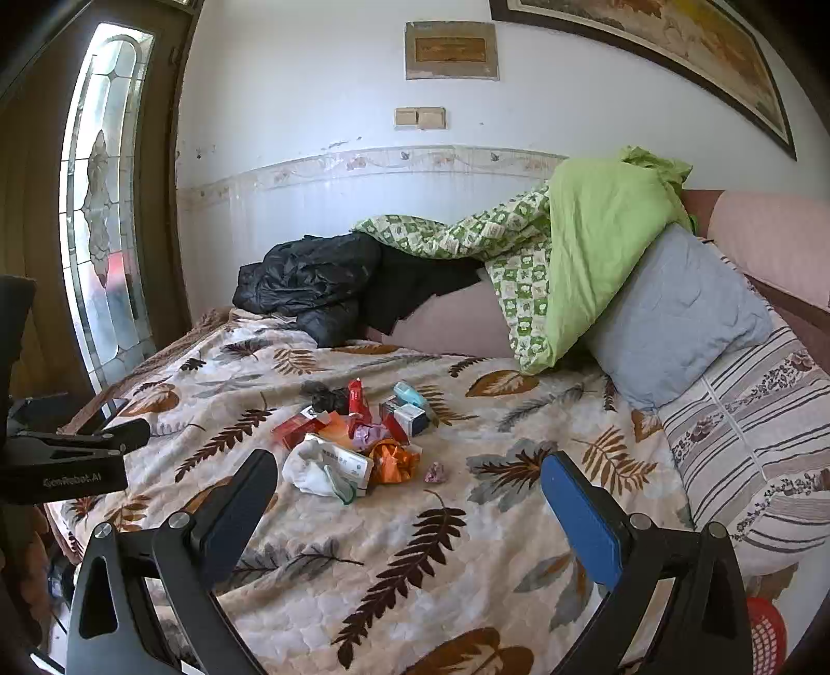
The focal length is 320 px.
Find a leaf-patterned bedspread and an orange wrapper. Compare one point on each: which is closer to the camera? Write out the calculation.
Leaf-patterned bedspread: at (466, 529), depth ≈ 32.8 cm
Orange wrapper: at (393, 459), depth ≈ 36.9 cm
Compare the depths: 32.8 < 36.9
Closer to the camera: leaf-patterned bedspread
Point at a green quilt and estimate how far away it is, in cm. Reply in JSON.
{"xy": [570, 243], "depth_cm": 55.3}
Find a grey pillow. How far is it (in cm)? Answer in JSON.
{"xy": [675, 317], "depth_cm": 44.9}
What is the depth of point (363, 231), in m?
0.87
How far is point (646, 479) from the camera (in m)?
0.36
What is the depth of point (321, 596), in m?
0.24
